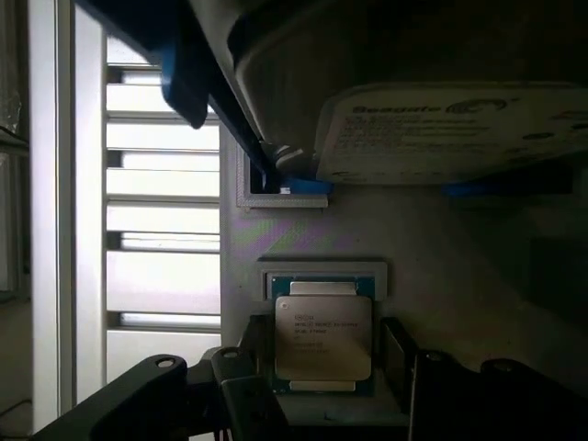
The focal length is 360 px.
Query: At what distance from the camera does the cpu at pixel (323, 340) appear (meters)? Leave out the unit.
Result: 0.156
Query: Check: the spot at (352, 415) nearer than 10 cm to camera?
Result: No
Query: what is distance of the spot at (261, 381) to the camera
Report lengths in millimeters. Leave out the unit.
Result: 86
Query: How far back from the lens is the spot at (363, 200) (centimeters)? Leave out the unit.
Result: 16.6
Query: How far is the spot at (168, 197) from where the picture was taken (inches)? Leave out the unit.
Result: 6.9
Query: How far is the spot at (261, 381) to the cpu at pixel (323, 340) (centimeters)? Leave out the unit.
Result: 7.4
